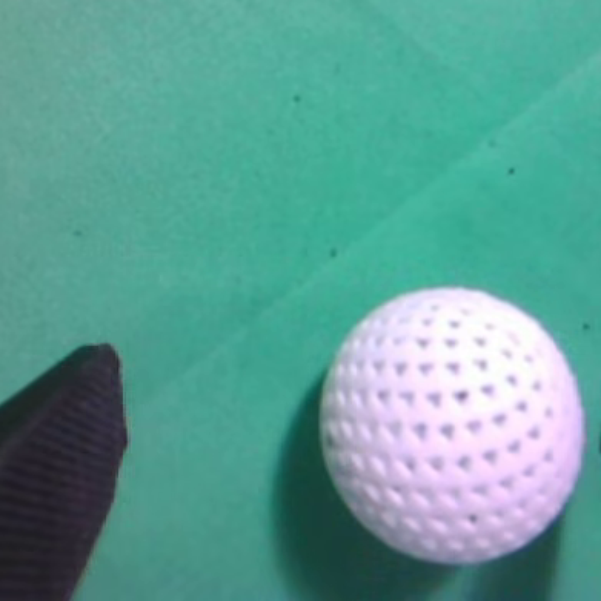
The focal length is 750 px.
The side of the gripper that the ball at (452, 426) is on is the right.
